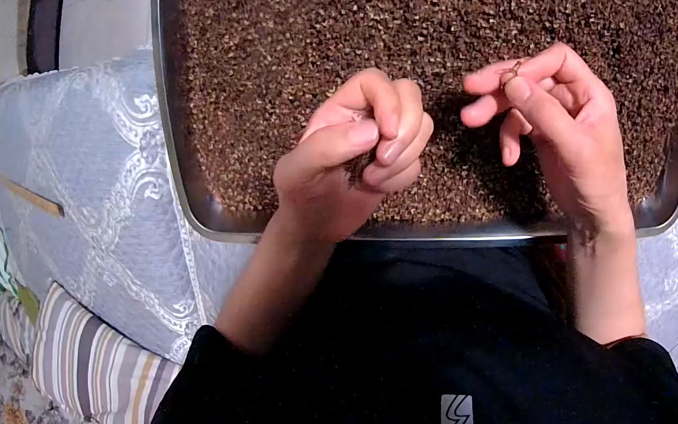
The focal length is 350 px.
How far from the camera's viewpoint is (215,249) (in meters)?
0.545

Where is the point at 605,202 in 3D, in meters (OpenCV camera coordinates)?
(0.174, -0.002, 0.185)

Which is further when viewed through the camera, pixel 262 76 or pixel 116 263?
pixel 116 263

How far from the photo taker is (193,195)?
384mm

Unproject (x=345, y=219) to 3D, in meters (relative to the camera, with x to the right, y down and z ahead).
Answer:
(0.005, 0.006, 0.264)

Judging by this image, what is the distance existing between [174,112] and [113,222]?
11.59 inches

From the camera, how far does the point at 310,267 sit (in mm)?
292

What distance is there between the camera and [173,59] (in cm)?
33.4

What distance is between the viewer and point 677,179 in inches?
10.71

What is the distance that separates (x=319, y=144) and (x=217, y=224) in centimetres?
24.6

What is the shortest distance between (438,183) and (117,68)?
0.523 meters

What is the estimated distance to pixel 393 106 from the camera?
189 millimetres

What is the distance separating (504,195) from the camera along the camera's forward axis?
33.2cm

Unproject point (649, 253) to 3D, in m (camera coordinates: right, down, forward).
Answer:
(0.481, 0.085, 0.398)

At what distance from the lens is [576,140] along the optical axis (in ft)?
0.551

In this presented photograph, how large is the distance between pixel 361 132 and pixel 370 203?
0.088 meters

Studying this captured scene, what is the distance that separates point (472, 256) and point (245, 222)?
0.261 meters

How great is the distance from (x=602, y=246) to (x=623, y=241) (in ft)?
0.059

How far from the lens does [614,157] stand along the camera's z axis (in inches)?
6.74
